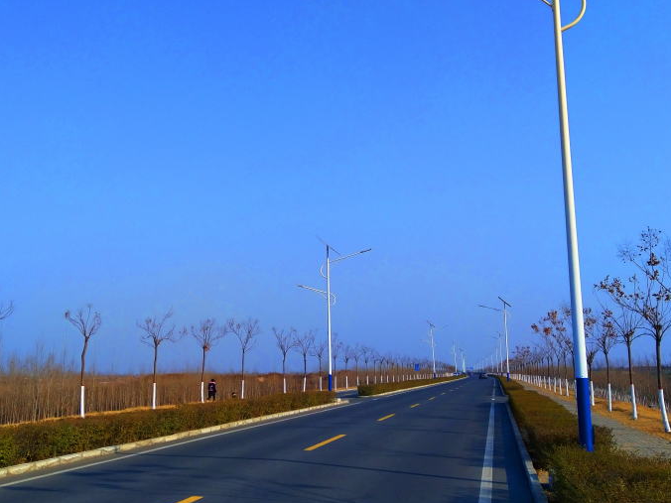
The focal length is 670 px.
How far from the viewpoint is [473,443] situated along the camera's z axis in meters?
17.5

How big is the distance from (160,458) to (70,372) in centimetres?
1579

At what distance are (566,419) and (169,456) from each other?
9198mm

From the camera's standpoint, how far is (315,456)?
14317 mm

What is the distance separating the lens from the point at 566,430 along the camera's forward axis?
1288 cm

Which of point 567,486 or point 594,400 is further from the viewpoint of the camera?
point 594,400

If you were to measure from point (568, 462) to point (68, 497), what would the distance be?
691cm

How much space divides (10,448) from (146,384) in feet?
71.7

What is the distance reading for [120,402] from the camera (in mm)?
30399

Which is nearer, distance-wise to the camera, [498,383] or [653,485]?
[653,485]

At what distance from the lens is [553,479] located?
32.0 feet

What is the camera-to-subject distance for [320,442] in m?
16.9

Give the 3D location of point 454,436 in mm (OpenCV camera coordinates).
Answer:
(3196, 5054, 19253)

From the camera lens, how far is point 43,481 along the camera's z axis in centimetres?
1122

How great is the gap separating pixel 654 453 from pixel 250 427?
11891 millimetres

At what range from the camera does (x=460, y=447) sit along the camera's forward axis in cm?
1658

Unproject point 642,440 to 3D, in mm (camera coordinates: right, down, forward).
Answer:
(7768, 4778, 18382)

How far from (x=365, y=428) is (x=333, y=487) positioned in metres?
10.3

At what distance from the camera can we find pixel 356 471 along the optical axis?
1242cm

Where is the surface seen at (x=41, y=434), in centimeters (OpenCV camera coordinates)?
(-596, 370, 1327)

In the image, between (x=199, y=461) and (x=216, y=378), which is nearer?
(x=199, y=461)

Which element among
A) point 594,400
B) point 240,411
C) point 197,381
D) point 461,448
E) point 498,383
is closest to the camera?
point 461,448

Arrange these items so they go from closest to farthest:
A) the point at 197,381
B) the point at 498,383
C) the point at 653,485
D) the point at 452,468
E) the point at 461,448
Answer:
the point at 653,485 < the point at 452,468 < the point at 461,448 < the point at 197,381 < the point at 498,383
